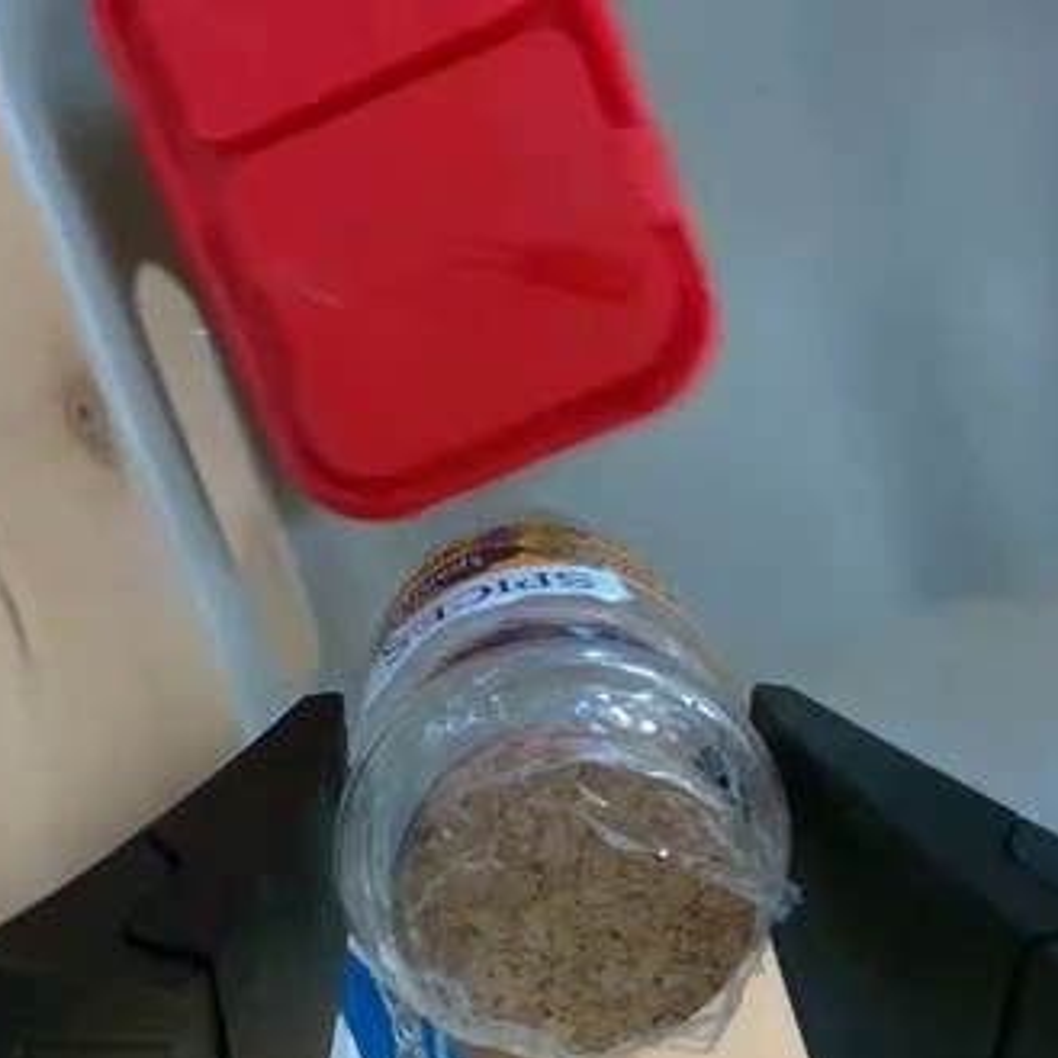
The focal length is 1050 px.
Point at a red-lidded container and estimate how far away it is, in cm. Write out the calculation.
Pixel: (403, 149)
Endpoints: (200, 278), (643, 106)
Span in pixels = √((643 - 200)² + (278 - 106)²) = 475 px
True span ≈ 4.7 cm
Distance from the camera = focal length × true span / span in pixels = 1050 × 4.7 / 475 = 10.4 cm
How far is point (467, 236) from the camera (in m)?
0.102
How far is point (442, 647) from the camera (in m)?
0.096
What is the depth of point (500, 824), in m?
0.082
